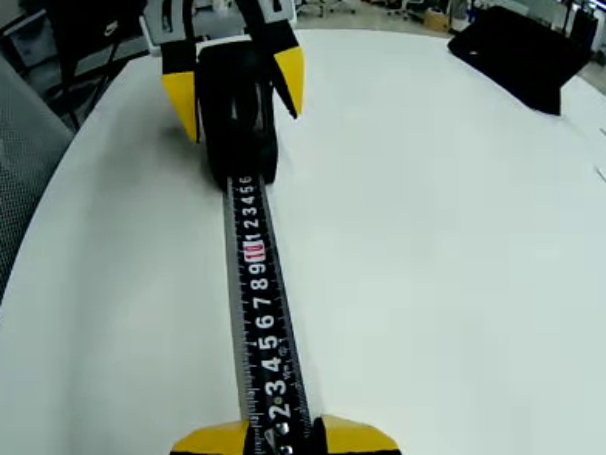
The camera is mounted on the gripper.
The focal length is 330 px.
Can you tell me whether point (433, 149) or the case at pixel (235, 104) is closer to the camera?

Of point (433, 149) and the case at pixel (235, 104), the camera is closer to the case at pixel (235, 104).

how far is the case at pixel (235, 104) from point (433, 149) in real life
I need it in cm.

The estimated distance from the case at pixel (235, 104) to point (433, 149) is 16.4 centimetres.

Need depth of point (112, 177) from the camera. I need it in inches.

From the lens, point (112, 177) is about 9.0 inches away.

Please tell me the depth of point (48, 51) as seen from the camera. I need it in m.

Point (48, 51) sits 0.865 metres from the camera.

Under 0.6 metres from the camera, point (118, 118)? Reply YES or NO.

YES

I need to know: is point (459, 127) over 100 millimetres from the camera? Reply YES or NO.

YES

